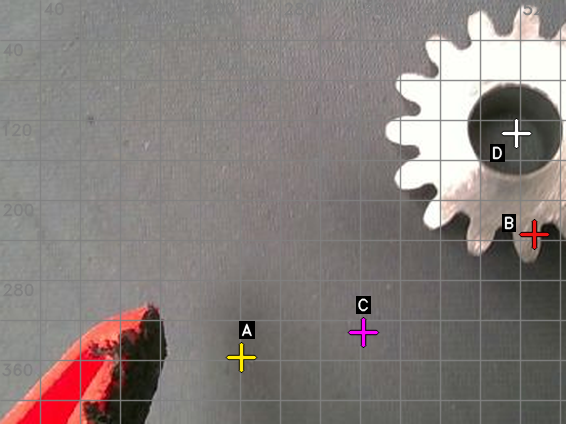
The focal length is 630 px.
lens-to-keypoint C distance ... 0.125 metres
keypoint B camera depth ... 0.098 metres
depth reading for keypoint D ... 0.117 metres
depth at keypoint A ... 0.131 metres
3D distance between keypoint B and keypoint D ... 0.027 metres
